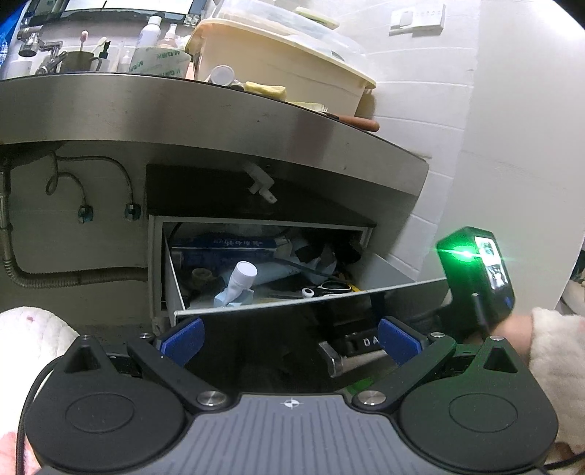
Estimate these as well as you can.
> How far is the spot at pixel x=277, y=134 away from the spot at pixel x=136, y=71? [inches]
7.7 inches
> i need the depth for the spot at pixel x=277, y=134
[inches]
11.7 inches
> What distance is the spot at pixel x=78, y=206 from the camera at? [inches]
25.0 inches
